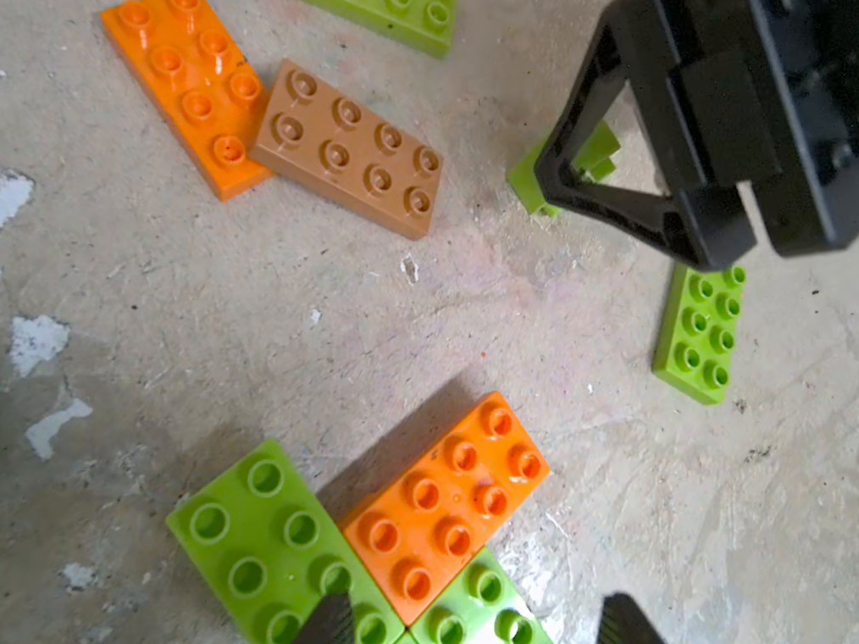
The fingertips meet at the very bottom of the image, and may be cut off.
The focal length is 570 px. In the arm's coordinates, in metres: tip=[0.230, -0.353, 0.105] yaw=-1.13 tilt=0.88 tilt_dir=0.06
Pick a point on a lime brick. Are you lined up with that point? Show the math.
Lime brick: pixel (254, 529)
Spot straight below the gripper: (370, 582)
Error right in the picture ≈ -0.032 m
Error up in the picture ≈ 0.014 m
Picture right, in the arm's axes = (cos(yaw), sin(yaw)) = (cos(-1.13), sin(-1.13)) = (0.427, -0.904)
Picture up, in the arm's axes = (-sin(yaw), cos(yaw)) = (0.904, 0.427)
Move = error right * picture right + error up * picture up = -0.032 * (0.427, -0.904) + 0.014 * (0.904, 0.427) = (-0.001, 0.035) m
Target = tip + move = (0.230, -0.353) + (-0.001, 0.035) = (0.229, -0.318) m
Length of the move = sqrt((-0.001)^2 + 0.035^2) = 0.035 m
Lined up (within 0.02 m)? 0.035 >= 0.02, so no
